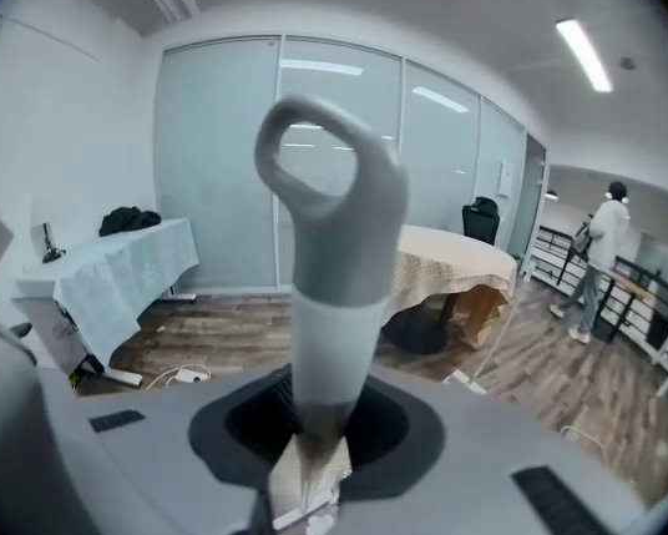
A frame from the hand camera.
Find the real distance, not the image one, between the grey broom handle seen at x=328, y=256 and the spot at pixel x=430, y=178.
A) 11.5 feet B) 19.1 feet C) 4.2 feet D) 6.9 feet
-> D)
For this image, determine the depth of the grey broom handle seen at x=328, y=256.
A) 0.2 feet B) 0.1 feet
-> A)
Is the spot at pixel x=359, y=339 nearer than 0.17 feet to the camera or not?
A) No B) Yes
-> A)
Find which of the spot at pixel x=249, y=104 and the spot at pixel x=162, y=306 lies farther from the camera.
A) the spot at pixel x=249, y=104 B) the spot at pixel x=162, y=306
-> B)
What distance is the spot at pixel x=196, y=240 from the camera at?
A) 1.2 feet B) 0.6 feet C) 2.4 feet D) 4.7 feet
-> D)
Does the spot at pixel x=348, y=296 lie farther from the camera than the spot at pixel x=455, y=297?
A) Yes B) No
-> B)
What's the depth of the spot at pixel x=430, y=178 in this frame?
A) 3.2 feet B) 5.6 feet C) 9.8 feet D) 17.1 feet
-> B)
